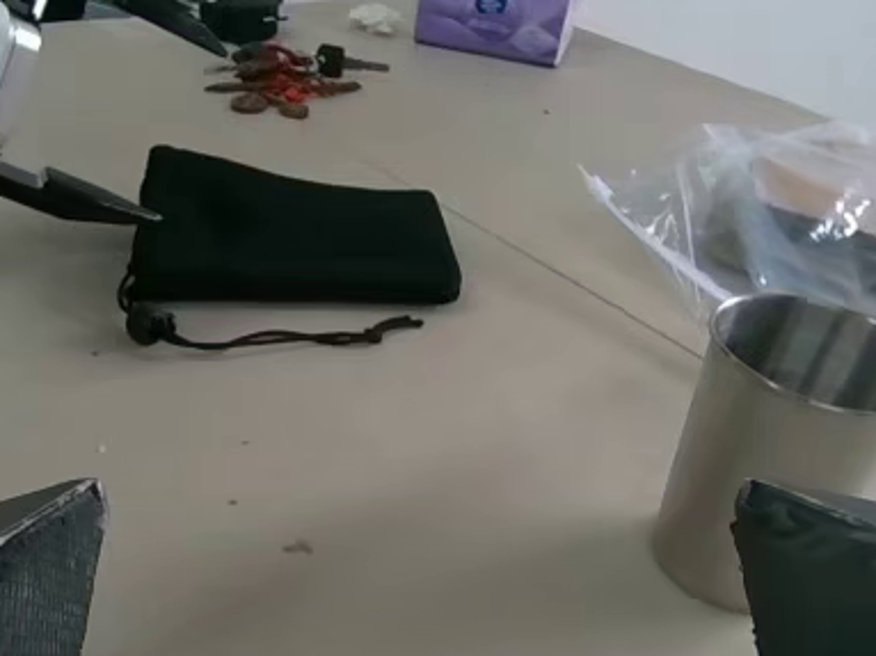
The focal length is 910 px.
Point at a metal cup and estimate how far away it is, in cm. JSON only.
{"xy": [801, 428], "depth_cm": 23.6}
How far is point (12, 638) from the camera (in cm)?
7.6
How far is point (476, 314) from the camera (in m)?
0.402
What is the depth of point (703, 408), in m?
0.259
